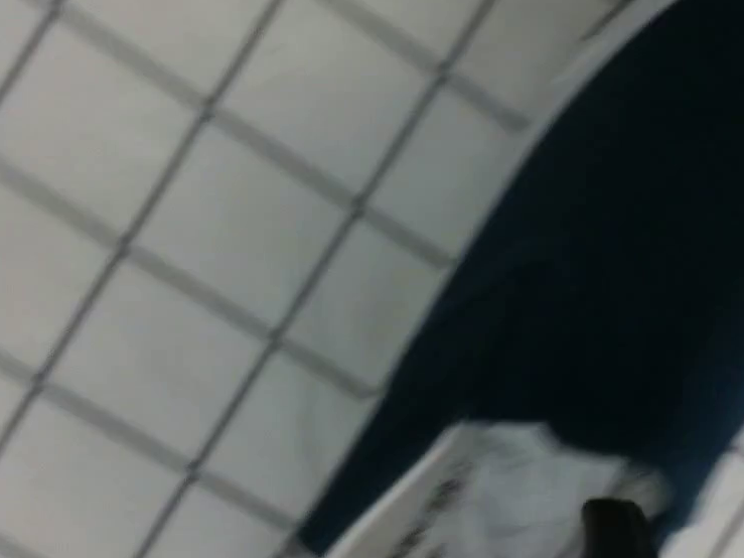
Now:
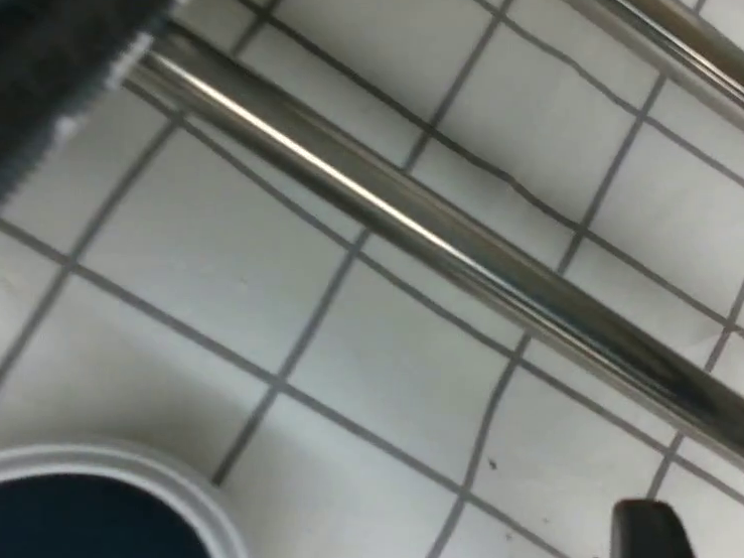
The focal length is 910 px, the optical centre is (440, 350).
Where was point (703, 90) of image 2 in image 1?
out of view
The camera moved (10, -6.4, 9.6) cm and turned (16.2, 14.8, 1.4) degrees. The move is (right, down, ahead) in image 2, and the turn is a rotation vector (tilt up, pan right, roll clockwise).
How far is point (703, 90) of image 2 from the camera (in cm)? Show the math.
Same point in image 1: out of view, so can't triangulate
Depth ≈ 24.7 cm
